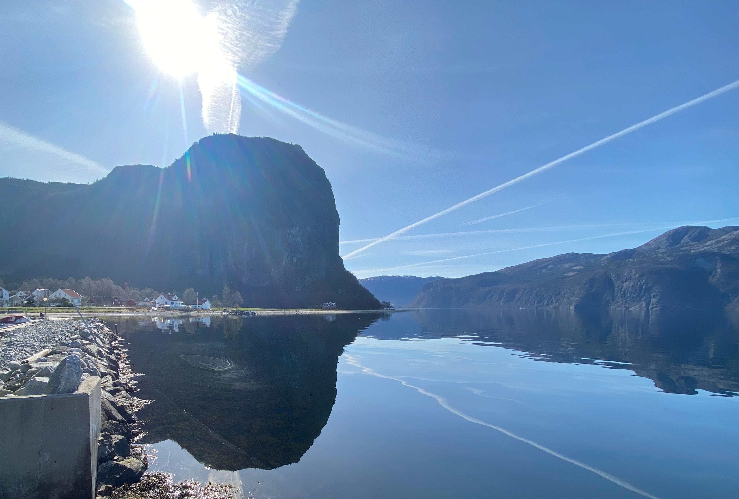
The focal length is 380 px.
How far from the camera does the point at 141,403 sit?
19516 mm

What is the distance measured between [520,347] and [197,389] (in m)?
38.9

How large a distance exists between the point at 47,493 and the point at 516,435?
16043 mm

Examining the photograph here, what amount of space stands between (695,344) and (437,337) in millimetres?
34755

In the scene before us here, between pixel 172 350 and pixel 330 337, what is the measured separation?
24.4 meters

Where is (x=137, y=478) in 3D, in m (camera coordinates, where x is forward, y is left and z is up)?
(11.59, 7.06, -6.99)

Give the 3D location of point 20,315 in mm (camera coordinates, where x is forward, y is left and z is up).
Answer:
(45844, 42012, -7903)

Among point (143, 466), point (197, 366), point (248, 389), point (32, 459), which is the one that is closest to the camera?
point (32, 459)

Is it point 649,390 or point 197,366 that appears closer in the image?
point 649,390

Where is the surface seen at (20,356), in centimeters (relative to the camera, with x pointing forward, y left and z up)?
(2166, 1987, -609)

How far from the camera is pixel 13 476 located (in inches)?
367

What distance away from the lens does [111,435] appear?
12867mm

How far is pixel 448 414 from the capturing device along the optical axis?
19.2 m

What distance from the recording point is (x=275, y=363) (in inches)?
1303

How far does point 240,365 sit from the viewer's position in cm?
3120

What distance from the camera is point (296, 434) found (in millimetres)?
16062

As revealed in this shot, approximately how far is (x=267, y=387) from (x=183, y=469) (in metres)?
11.5

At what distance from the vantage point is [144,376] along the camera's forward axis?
25734 mm

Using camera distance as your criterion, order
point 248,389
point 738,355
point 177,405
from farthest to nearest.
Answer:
point 738,355 → point 248,389 → point 177,405

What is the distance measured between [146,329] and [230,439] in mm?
54867

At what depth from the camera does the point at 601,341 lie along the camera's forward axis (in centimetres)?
5719

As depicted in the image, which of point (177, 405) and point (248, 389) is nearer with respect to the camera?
point (177, 405)

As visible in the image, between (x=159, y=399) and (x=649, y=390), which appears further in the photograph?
(x=649, y=390)
